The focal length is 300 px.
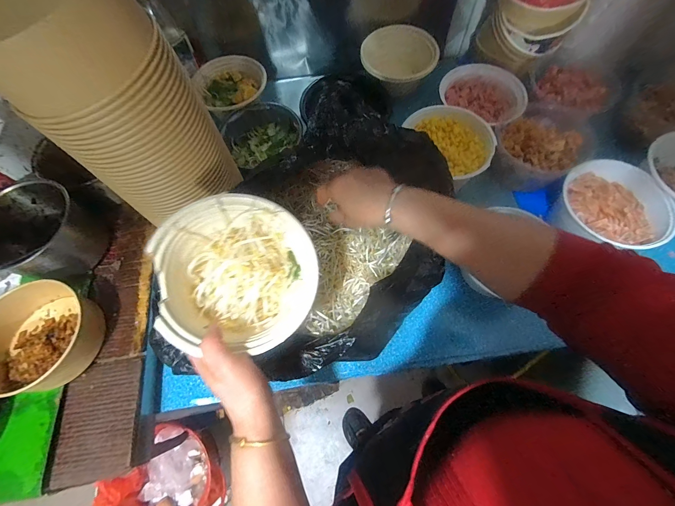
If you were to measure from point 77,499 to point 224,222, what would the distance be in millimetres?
1405

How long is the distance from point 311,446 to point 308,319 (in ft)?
2.988

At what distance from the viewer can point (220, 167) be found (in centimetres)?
43.0

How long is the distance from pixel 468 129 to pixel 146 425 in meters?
0.749

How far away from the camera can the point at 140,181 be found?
362 mm

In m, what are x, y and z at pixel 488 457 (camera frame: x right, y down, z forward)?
(0.099, 0.134, 0.198)

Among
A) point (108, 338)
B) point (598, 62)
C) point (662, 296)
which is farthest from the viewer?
point (598, 62)

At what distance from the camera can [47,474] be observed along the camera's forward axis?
0.421 m

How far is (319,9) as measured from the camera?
0.709m

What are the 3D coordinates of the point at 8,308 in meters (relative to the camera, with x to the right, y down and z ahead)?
(-0.535, 0.090, 0.493)

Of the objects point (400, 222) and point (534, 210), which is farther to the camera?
point (534, 210)

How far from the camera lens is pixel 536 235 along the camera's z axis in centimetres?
27.0

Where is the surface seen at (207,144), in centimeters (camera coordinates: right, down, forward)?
(-17.0, -14.3, 39.9)

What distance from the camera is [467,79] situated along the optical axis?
0.657 meters

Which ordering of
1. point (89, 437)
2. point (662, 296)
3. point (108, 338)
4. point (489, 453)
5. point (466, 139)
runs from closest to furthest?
1. point (489, 453)
2. point (662, 296)
3. point (89, 437)
4. point (108, 338)
5. point (466, 139)

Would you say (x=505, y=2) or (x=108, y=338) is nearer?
(x=108, y=338)

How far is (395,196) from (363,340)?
208 mm

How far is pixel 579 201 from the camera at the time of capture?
1.715ft

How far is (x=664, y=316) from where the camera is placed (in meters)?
0.232

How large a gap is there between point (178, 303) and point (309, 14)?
720mm

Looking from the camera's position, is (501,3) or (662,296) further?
(501,3)

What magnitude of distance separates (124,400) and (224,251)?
1.011 feet

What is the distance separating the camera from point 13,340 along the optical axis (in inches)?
18.98
